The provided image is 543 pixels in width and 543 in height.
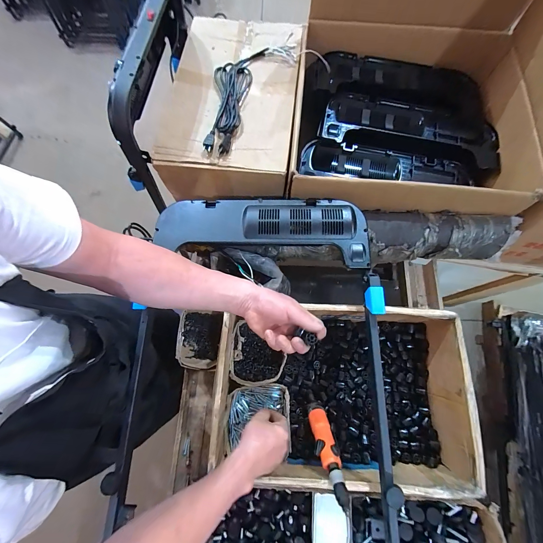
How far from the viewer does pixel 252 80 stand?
0.757 m

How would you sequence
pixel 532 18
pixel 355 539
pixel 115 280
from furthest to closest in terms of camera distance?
pixel 532 18 > pixel 355 539 > pixel 115 280

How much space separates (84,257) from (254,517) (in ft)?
2.129

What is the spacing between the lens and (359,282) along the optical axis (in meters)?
0.840

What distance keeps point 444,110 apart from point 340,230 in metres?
0.514

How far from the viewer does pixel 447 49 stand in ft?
2.513

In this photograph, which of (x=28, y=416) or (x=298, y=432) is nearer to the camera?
(x=28, y=416)

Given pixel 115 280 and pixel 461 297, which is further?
pixel 461 297

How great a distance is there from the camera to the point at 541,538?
968 millimetres

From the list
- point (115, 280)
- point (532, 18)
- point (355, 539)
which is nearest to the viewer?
point (115, 280)

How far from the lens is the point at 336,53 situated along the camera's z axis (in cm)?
78.9

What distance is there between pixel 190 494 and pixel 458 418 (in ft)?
1.790

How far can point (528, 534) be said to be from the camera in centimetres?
102.3

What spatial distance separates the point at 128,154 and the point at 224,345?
510 millimetres

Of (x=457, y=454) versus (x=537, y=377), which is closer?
(x=457, y=454)

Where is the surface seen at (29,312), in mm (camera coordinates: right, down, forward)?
(-258, 44, 276)

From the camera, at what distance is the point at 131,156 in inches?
24.75

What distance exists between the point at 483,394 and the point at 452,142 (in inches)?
48.28

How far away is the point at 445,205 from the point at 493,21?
1.756 feet

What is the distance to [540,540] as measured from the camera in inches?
38.25

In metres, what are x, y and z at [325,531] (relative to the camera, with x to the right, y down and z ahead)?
(0.125, 0.598, 0.593)

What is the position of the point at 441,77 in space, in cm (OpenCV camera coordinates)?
(50.0, -57.0, 75.8)

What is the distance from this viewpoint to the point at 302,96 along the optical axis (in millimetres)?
722
